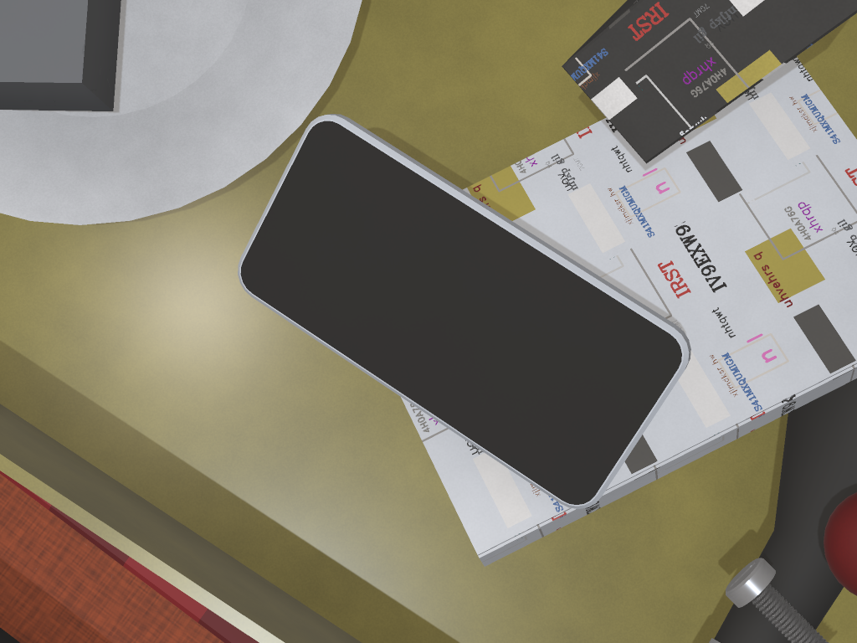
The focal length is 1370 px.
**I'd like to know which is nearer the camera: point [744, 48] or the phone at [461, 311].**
Point [744, 48].

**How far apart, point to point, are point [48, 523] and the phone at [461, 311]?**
1078 mm.

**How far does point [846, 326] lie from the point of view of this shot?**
480 mm.

